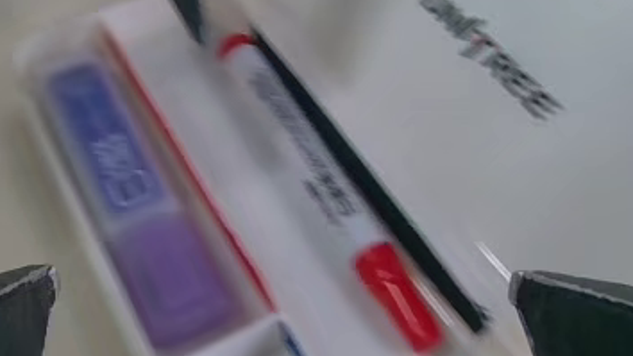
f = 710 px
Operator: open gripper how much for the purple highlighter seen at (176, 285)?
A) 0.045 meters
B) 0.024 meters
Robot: B
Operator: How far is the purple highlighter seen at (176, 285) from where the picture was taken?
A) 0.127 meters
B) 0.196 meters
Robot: B
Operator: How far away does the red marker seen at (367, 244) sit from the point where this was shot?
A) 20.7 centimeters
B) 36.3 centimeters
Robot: A
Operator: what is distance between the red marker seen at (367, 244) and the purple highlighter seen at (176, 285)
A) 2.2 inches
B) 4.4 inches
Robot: A
